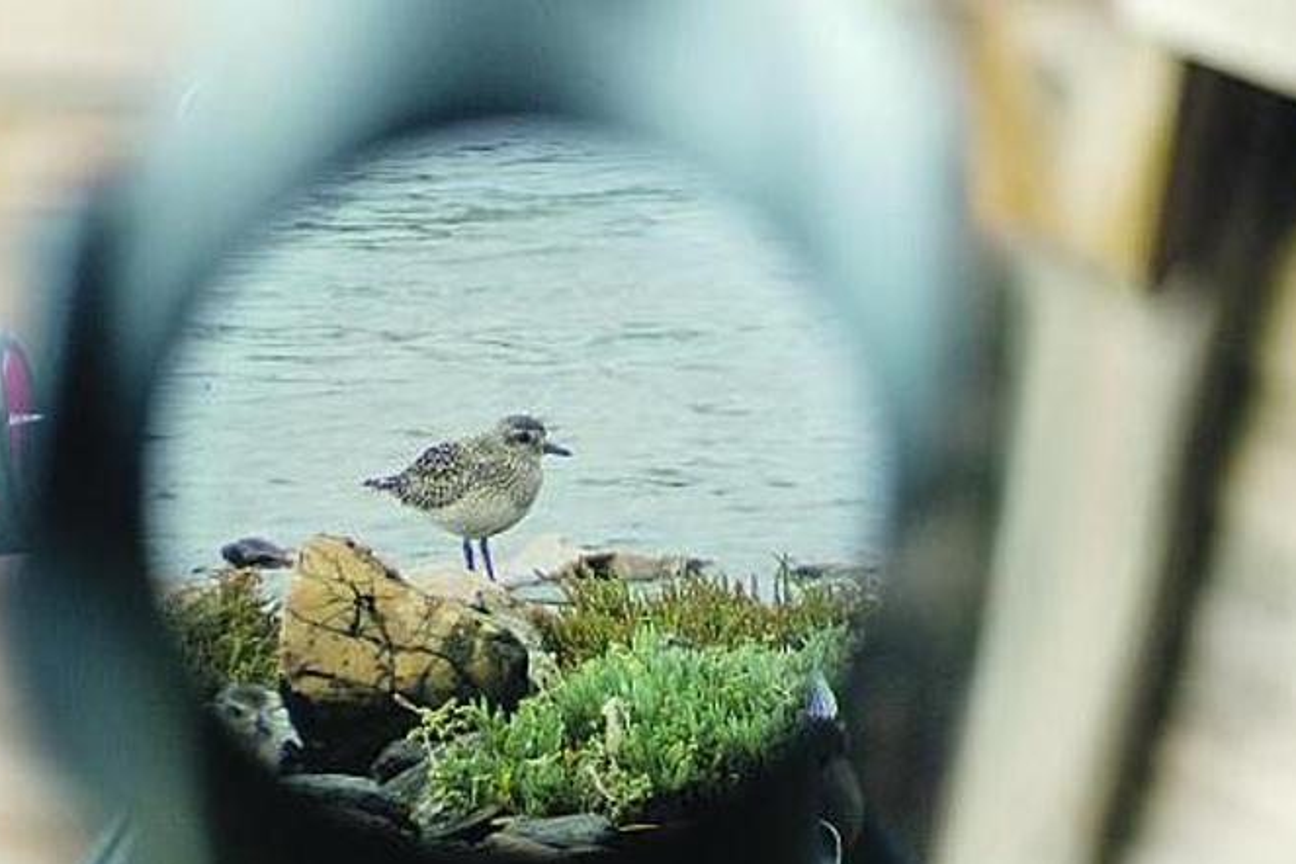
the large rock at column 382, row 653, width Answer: around 31.0 centimetres
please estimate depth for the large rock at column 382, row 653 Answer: around 475.7 centimetres
